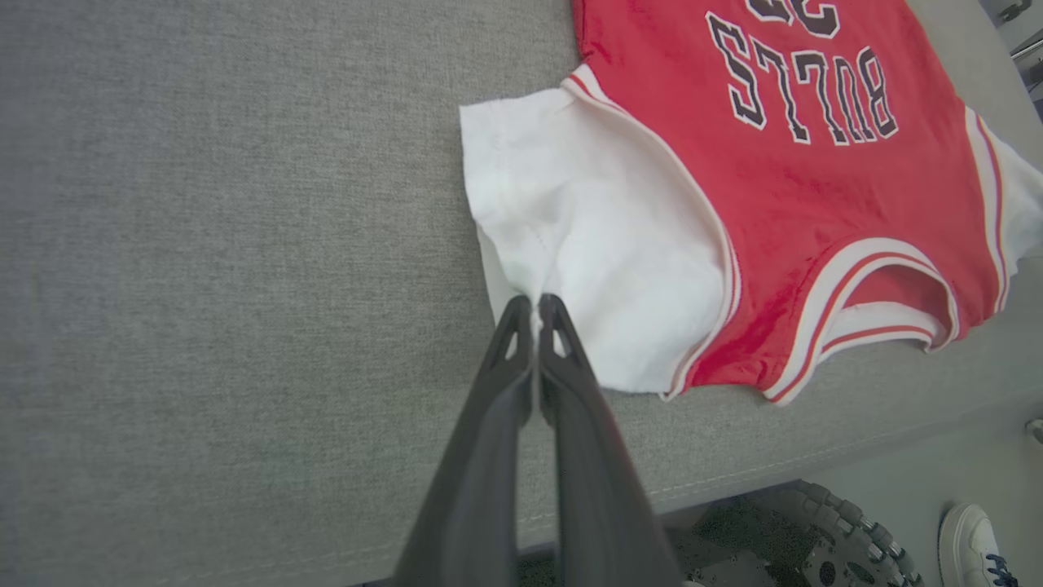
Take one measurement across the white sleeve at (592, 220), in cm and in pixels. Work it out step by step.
Physical size ≈ 12.5 cm
Edge pixels: (563, 89), (631, 391)
Size in the image = √((631 − 563)² + (391 − 89)²) = 310 px
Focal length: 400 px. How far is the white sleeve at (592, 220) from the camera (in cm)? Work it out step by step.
Depth = focal length × physical size ÷ size in the image = 400 × 12.5 ÷ 310 = 16.1 cm
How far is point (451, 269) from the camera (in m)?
0.153
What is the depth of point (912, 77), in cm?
27.5
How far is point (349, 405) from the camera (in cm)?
13.9
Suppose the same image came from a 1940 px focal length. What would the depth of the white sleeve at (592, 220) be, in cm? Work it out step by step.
Depth = focal length × physical size ÷ size in the image = 1940 × 12.5 ÷ 310 = 78.2 cm
